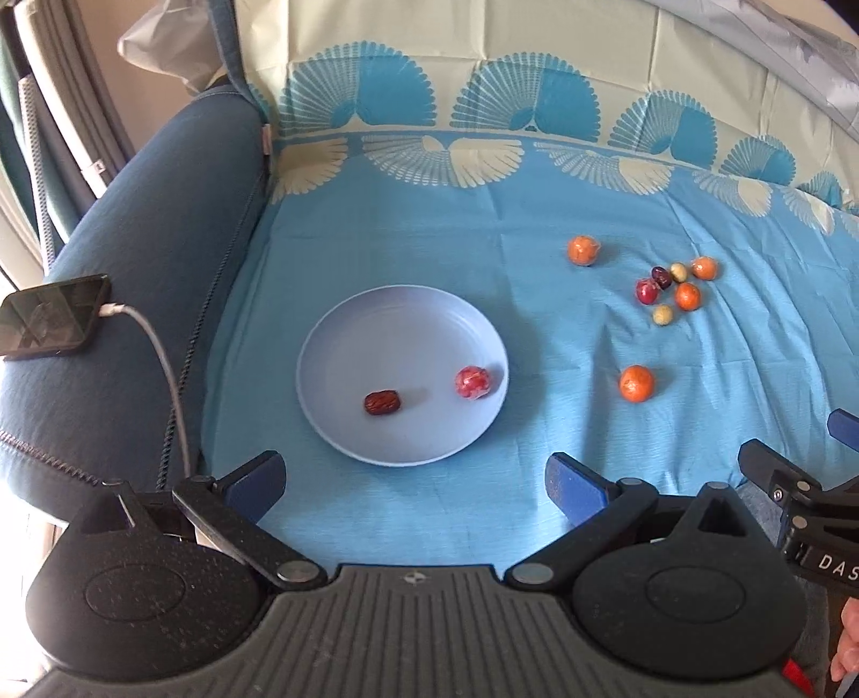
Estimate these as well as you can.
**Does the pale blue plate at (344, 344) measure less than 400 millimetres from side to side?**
Yep

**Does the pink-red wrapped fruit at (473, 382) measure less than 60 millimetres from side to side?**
Yep

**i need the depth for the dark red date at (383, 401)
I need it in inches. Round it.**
Around 14 inches

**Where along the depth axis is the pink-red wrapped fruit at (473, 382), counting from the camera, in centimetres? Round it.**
Around 34 centimetres

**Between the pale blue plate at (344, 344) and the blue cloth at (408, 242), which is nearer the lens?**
The pale blue plate

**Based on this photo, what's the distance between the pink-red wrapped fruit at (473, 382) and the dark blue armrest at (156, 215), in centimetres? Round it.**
Around 36 centimetres

